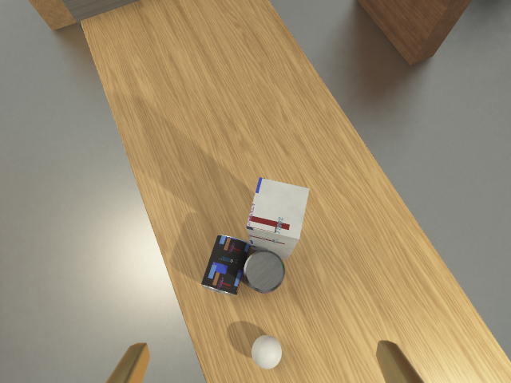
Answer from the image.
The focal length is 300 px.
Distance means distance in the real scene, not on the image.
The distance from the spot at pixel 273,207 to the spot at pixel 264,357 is 29.3 centimetres.
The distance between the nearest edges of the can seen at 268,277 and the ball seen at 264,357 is 7.6 centimetres.
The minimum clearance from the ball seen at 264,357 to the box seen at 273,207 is 14.9 centimetres.
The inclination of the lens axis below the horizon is 70°.
